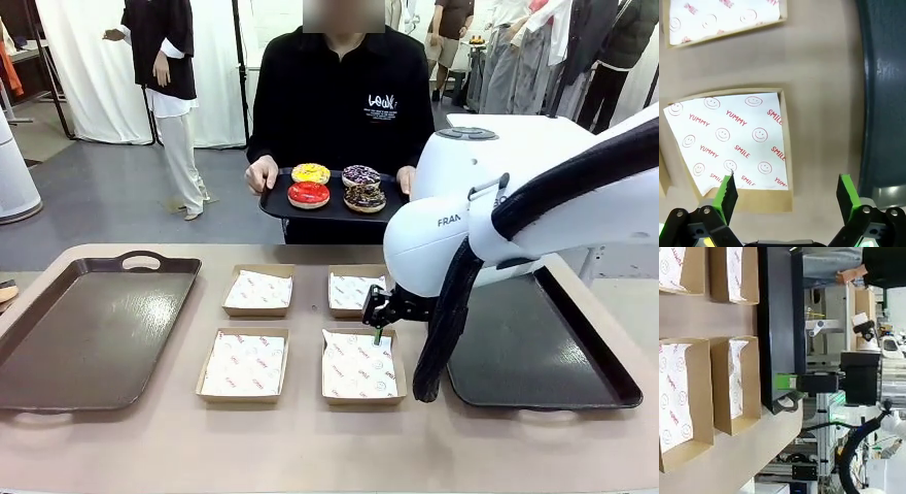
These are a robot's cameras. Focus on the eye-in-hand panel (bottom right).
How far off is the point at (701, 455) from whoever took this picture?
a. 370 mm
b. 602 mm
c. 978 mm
b. 602 mm
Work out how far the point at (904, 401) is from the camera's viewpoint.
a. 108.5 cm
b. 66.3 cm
b. 66.3 cm
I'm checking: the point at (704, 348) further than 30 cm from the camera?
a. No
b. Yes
b. Yes
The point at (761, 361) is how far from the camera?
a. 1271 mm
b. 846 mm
b. 846 mm
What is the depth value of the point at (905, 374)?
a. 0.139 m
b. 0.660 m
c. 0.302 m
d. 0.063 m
b. 0.660 m
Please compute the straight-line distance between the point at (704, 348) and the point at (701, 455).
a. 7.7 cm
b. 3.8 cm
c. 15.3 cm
c. 15.3 cm
